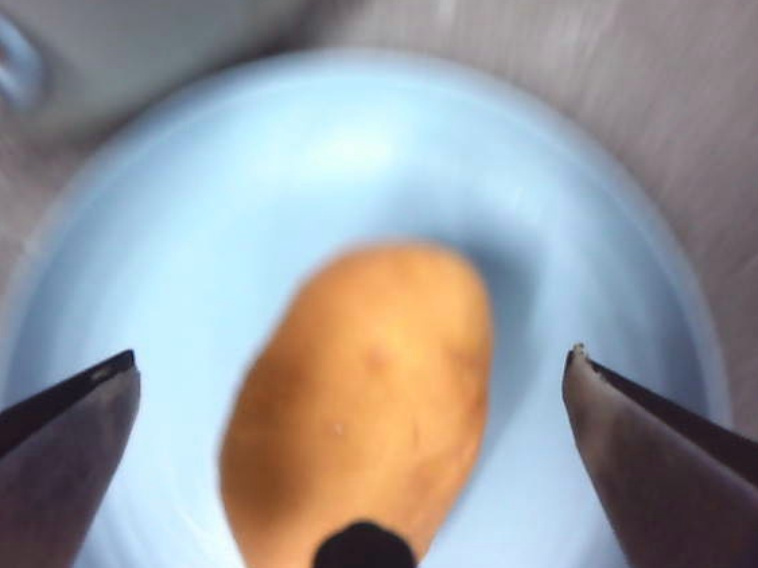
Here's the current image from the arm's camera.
The side-to-side move that centers the gripper on the plate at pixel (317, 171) is 1.2 cm to the left.
The forward offset of the plate from the gripper's fingertips along the gripper's pointing direction is 7.9 cm.
Distance from the fingertips to the potato: 0.8 cm.
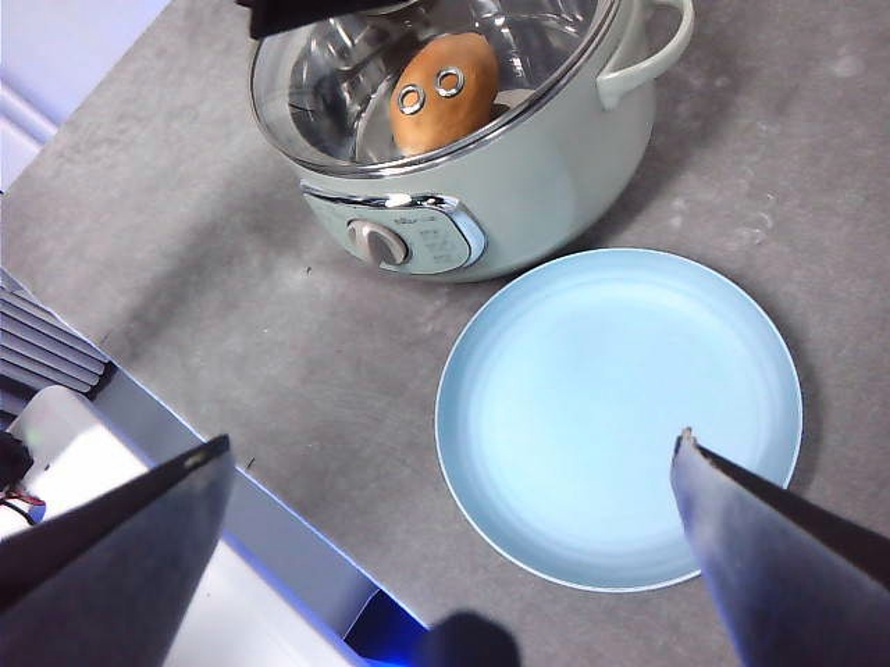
The side-to-side move that centers the gripper on the lid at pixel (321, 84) is 9.4 cm to the left.
The forward offset of the plate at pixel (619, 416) from the gripper's fingertips along the gripper's pointing direction is 20.7 cm.
Distance from the fingertips to the potato: 30.5 cm.
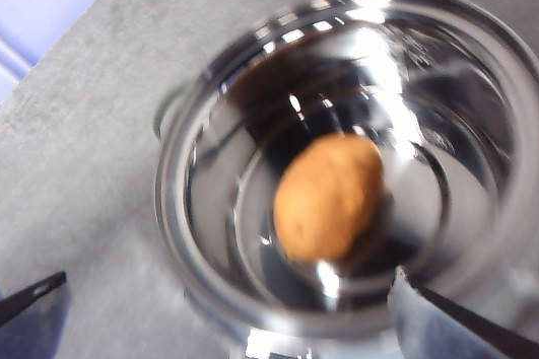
The side-to-side move that centers the gripper on the orange-brown potato is 6.1 cm to the right.
The forward offset of the orange-brown potato from the gripper's fingertips along the gripper's pointing direction is 15.4 cm.
